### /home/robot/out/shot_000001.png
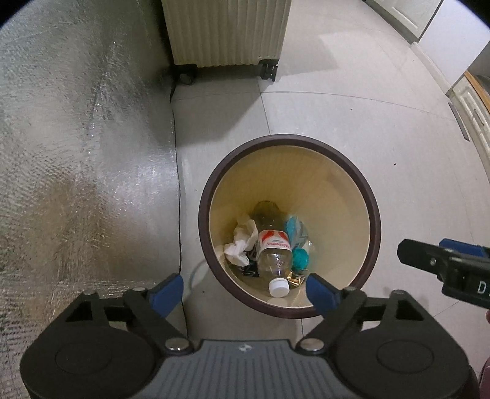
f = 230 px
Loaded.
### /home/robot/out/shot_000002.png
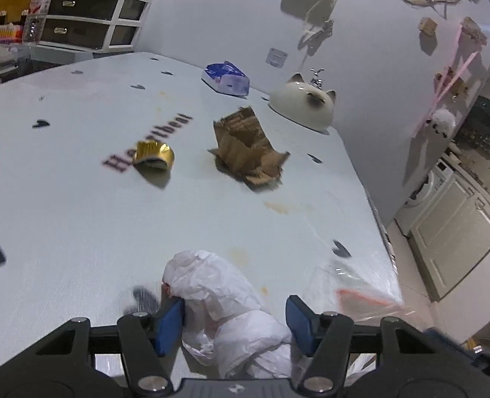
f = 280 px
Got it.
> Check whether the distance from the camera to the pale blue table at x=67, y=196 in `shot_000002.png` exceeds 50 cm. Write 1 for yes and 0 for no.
0
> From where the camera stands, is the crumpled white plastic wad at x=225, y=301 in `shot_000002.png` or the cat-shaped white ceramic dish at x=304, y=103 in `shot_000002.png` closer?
The crumpled white plastic wad.
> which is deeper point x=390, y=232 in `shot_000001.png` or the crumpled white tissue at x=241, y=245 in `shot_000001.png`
Point x=390, y=232 in `shot_000001.png`.
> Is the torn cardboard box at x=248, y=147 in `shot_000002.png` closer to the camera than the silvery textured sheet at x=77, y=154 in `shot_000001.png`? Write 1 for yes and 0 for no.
0
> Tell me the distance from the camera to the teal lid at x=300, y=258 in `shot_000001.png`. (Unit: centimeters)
45.7 cm.
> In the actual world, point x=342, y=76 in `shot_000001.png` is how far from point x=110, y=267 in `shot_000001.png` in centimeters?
96.9 cm.
